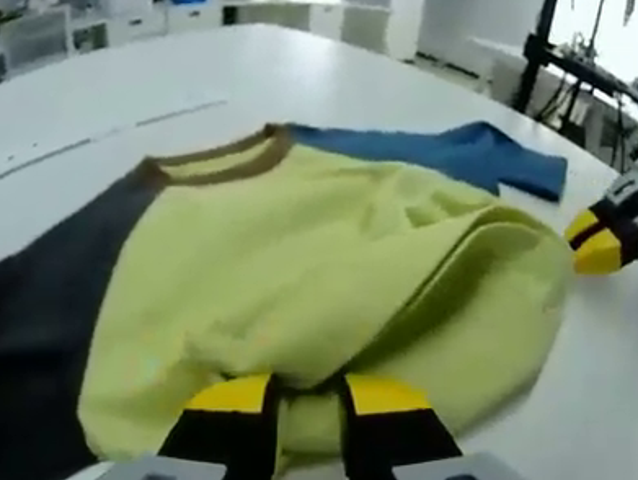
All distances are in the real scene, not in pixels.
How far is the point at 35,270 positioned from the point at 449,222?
0.758 ft

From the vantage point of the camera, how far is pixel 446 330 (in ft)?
0.451

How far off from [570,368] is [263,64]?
0.581m

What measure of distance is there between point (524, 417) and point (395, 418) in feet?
0.358

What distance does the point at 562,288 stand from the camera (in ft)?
0.477

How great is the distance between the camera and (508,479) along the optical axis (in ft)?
0.166

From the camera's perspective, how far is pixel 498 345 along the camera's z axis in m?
0.135

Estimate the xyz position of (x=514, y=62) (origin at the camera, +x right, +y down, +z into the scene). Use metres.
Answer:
(1.119, -0.988, 1.546)

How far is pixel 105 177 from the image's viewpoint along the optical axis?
0.246 m

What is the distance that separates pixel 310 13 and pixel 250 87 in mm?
2546

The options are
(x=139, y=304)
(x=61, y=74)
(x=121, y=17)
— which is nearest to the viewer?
(x=139, y=304)

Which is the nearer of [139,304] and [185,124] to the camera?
[139,304]

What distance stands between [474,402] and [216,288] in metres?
0.135

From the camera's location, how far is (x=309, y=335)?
12.0 cm

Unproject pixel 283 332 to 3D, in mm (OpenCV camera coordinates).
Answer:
(-13, 33, 121)

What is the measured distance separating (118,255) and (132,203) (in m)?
0.052

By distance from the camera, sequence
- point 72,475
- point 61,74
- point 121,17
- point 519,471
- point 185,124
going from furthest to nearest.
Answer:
1. point 121,17
2. point 61,74
3. point 185,124
4. point 519,471
5. point 72,475

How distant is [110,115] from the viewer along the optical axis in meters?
0.338

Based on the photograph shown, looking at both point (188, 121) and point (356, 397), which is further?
point (188, 121)

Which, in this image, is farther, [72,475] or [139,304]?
[139,304]

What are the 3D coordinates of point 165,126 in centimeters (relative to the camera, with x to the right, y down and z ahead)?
(-15.9, -11.7, 32.1)

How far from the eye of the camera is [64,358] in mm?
126

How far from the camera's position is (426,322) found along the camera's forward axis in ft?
0.446
